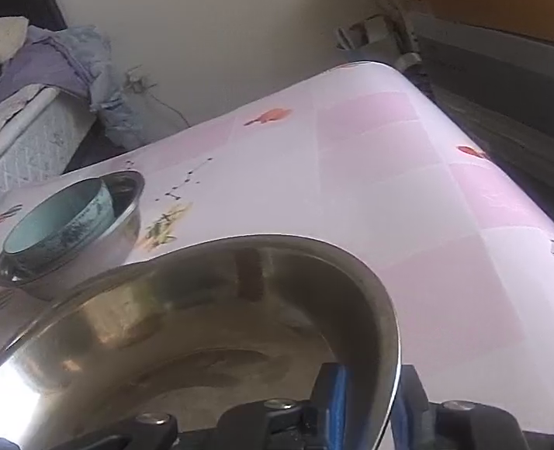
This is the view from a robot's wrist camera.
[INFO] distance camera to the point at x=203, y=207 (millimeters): 533
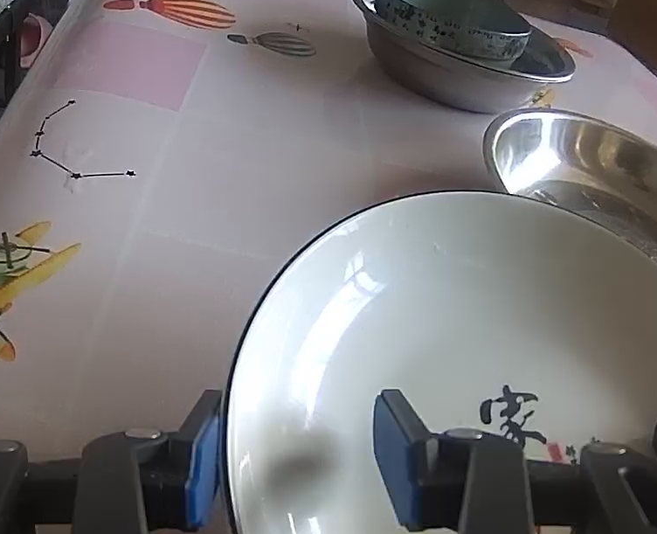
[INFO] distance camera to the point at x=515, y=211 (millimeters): 208
